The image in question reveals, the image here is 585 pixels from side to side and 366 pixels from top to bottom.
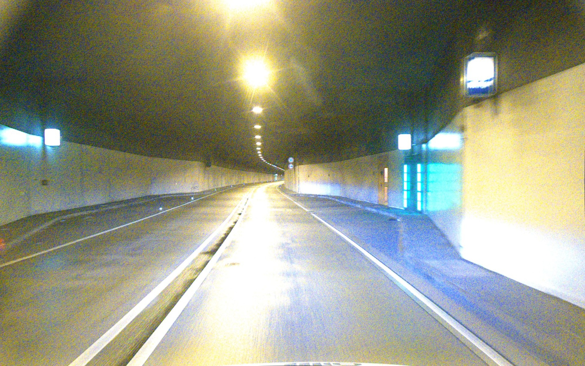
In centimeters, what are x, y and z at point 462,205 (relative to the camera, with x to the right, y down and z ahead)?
(326, 47, 974)

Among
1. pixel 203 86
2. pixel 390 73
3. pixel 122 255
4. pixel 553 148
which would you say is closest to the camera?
pixel 553 148

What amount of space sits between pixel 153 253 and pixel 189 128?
2804cm

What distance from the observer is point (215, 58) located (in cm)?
1475

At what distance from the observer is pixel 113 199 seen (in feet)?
90.2

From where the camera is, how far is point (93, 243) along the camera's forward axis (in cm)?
1159

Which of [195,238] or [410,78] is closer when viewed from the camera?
[195,238]

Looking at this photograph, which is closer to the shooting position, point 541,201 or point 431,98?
point 541,201

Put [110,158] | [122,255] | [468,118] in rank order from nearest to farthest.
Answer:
1. [468,118]
2. [122,255]
3. [110,158]

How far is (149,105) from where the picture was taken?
25078 millimetres

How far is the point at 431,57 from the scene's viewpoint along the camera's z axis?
14.6 m

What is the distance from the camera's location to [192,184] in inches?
1778

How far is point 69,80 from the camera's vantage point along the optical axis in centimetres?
1836

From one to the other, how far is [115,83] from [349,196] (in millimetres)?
18072

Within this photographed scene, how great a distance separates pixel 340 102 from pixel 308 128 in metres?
13.2

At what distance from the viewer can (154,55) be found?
565 inches

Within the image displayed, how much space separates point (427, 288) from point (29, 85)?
1617 cm

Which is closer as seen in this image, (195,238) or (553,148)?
(553,148)

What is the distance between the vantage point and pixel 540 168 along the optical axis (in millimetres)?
6427

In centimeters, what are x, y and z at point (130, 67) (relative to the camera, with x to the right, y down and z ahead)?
(-537, -345, 1588)

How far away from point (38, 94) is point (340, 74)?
11.2 meters

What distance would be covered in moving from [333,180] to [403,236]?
27472 millimetres

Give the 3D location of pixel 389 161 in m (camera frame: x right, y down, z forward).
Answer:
(4.52, -0.86, 24.14)
